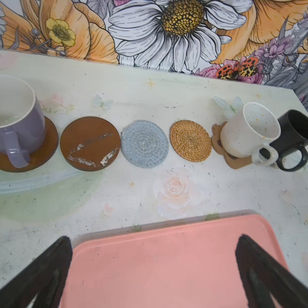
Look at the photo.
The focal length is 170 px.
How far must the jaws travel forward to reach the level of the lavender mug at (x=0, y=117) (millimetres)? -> 218
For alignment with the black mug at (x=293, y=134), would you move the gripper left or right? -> right
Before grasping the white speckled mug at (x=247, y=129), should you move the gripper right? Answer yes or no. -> yes
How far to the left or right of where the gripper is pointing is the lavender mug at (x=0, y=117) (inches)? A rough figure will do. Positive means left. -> 10
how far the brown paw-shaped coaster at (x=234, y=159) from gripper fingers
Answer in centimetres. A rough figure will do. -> 37
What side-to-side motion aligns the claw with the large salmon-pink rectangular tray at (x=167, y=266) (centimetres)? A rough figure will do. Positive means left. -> -2
